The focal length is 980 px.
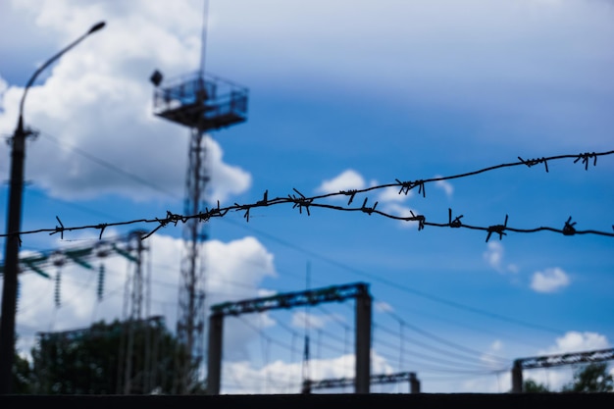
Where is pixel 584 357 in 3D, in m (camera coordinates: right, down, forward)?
(11.22, 6.20, 39.62)

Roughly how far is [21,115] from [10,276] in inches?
132

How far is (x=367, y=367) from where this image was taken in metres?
32.2

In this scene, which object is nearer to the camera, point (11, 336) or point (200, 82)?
point (11, 336)

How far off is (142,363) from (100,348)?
3.53 meters

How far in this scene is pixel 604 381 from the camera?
1891 inches

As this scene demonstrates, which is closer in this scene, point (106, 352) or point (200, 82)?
point (200, 82)

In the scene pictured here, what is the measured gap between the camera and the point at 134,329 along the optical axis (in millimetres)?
51062

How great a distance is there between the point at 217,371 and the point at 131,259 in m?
6.31

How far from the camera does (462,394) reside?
20.4ft

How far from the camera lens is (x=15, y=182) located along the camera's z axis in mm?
16500

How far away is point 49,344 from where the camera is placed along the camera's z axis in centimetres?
5459

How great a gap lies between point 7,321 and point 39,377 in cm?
4211

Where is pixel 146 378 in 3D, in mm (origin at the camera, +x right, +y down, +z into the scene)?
(-7671, 8305, 46812)

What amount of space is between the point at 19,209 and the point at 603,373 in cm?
3841

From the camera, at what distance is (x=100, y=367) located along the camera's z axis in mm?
70250

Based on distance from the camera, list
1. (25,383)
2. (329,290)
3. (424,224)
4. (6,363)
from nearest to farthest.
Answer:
(424,224) → (6,363) → (329,290) → (25,383)

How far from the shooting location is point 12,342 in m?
15.4

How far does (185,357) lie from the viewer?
43.6 metres

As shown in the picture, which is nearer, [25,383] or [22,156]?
[22,156]

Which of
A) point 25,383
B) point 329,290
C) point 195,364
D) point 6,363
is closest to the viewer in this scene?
point 6,363

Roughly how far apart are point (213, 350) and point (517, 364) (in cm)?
1347

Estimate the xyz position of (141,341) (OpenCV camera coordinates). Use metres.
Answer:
(-11.80, 9.80, 69.88)
